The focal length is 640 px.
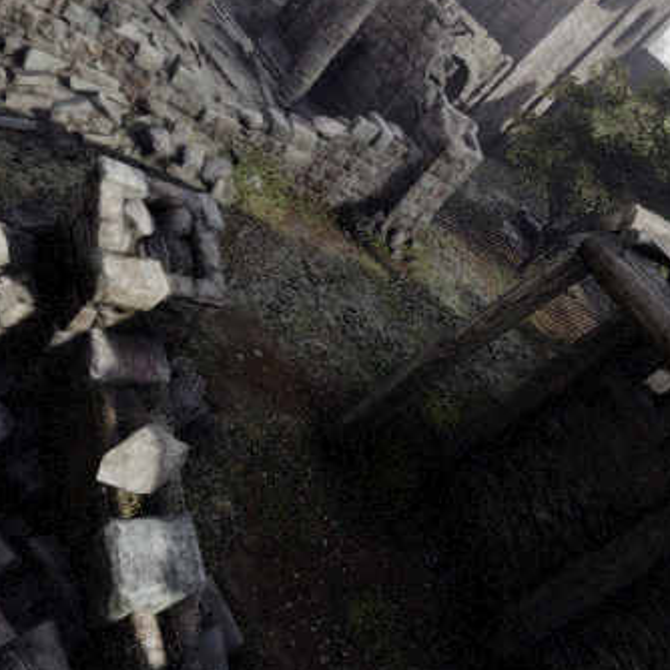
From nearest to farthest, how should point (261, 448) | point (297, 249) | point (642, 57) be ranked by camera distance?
1. point (261, 448)
2. point (297, 249)
3. point (642, 57)

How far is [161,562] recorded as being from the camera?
5427 millimetres

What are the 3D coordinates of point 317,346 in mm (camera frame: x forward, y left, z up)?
(11223, 243, -96)

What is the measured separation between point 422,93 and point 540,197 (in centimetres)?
2088

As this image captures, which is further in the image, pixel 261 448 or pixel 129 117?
pixel 129 117

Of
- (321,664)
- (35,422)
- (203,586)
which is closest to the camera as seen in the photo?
(203,586)

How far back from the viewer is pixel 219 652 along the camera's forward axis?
646 centimetres

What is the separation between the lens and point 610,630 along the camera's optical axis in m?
8.27

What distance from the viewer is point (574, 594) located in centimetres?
840

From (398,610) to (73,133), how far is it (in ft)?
27.9

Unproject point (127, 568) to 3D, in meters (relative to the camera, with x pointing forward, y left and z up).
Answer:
(5.22, 1.47, -1.62)

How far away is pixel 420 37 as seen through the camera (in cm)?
1625

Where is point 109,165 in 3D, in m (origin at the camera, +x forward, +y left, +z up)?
(6.13, 2.13, 1.65)

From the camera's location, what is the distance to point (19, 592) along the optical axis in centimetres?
556

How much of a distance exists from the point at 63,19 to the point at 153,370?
6.98 m

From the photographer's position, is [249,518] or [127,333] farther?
[249,518]

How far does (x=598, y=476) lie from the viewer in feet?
29.2

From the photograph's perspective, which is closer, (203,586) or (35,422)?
(203,586)

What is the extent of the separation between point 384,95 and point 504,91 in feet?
51.2

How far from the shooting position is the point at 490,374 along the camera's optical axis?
15.1 m

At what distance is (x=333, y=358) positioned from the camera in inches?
446

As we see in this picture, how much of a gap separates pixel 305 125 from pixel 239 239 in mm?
3332

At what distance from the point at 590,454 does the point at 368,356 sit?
170 inches
